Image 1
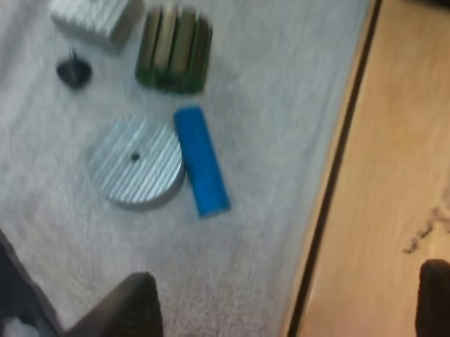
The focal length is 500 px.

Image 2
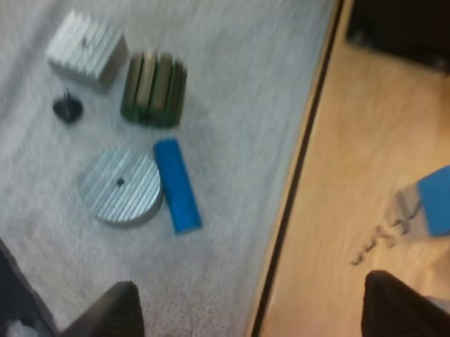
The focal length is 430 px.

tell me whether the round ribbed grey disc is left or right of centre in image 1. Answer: left
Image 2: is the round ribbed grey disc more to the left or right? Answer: left
